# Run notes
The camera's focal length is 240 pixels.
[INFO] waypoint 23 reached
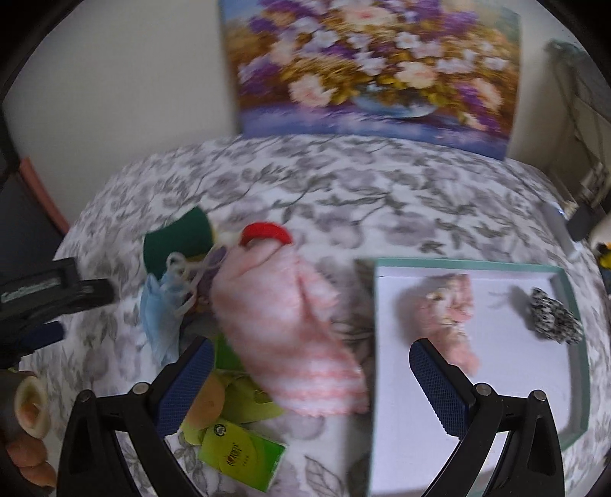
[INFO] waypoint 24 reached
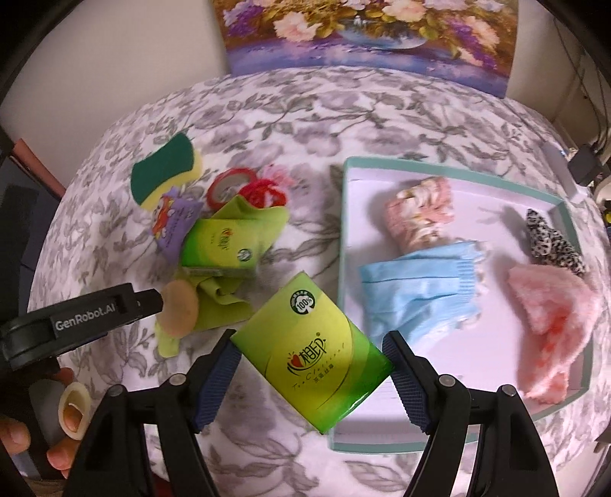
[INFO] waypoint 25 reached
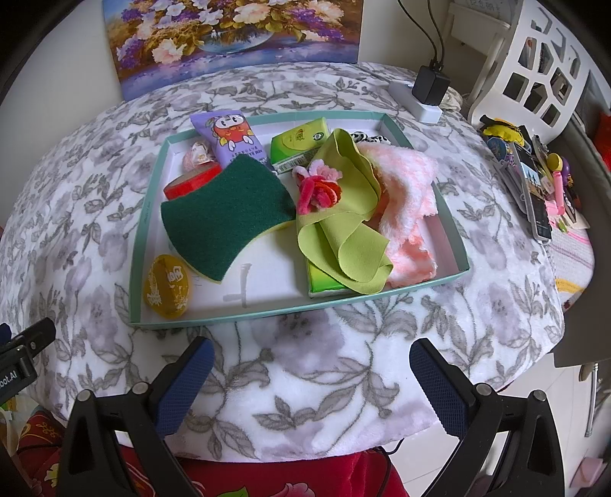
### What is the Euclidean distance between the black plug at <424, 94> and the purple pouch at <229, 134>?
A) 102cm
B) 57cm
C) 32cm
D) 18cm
C) 32cm

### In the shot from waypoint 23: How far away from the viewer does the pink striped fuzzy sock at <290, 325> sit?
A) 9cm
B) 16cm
B) 16cm

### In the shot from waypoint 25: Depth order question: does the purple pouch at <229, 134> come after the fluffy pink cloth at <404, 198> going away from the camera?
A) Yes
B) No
A) Yes

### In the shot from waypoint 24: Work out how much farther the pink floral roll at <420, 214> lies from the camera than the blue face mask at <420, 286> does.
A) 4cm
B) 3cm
B) 3cm

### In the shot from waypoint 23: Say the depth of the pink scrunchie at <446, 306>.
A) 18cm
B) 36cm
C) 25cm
A) 18cm

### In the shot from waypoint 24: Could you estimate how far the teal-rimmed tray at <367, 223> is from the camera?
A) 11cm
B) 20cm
B) 20cm

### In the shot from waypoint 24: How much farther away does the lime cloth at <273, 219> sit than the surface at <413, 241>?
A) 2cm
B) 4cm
B) 4cm

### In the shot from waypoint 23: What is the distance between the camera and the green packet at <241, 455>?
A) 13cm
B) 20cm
A) 13cm

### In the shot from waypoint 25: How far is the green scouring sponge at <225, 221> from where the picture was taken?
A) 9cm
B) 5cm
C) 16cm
C) 16cm

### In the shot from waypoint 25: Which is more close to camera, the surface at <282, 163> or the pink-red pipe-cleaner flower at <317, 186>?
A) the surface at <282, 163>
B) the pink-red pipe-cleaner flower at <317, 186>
B) the pink-red pipe-cleaner flower at <317, 186>

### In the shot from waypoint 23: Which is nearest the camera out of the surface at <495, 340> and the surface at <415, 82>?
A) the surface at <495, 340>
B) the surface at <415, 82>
A) the surface at <495, 340>

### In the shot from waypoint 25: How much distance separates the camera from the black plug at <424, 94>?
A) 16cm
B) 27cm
B) 27cm

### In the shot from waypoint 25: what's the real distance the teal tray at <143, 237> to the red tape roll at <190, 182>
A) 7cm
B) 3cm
A) 7cm

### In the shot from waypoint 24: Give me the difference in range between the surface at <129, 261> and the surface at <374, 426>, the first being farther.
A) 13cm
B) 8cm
B) 8cm

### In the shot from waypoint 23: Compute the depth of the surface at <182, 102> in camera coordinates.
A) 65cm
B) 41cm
B) 41cm

